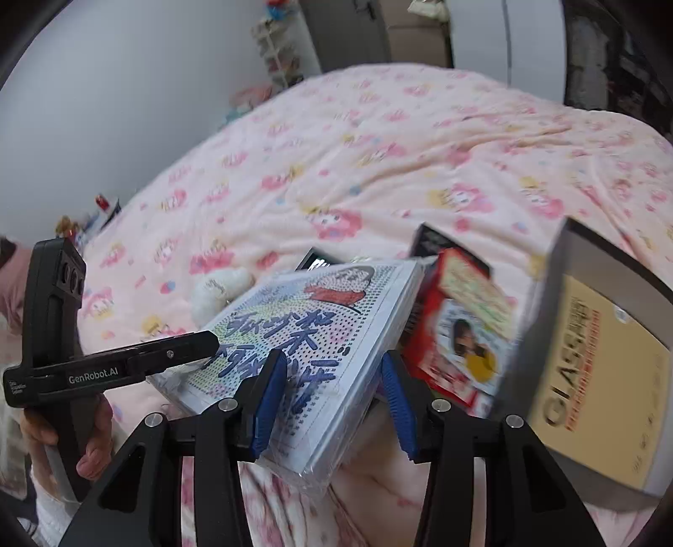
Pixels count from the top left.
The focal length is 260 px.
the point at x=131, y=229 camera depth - 51 cm
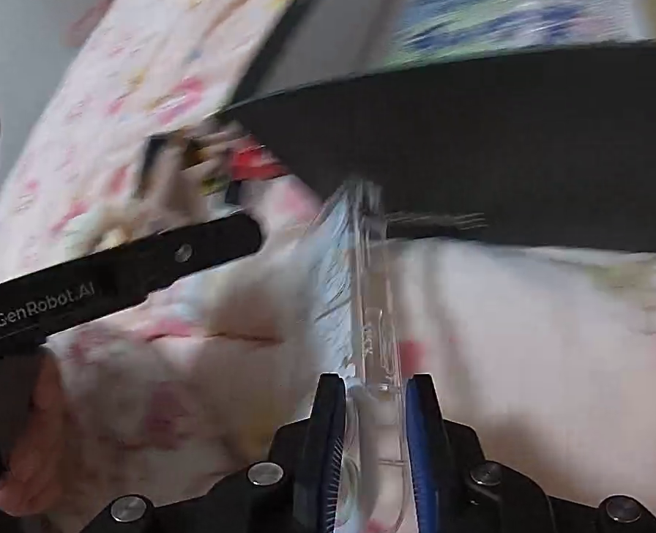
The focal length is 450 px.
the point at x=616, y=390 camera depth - 13 cm
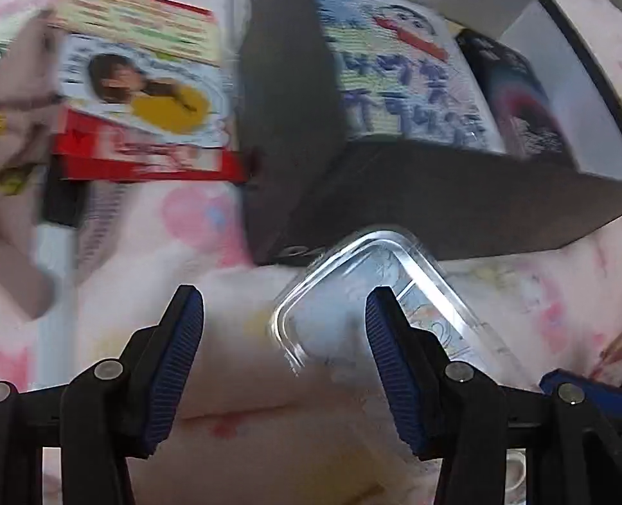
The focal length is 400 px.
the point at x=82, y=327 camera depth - 12 cm
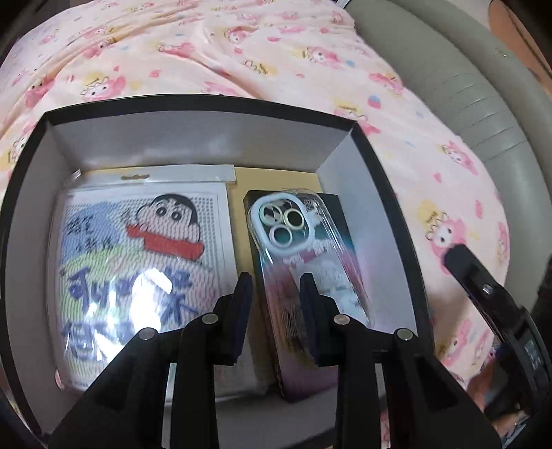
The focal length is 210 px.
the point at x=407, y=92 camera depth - 36 cm
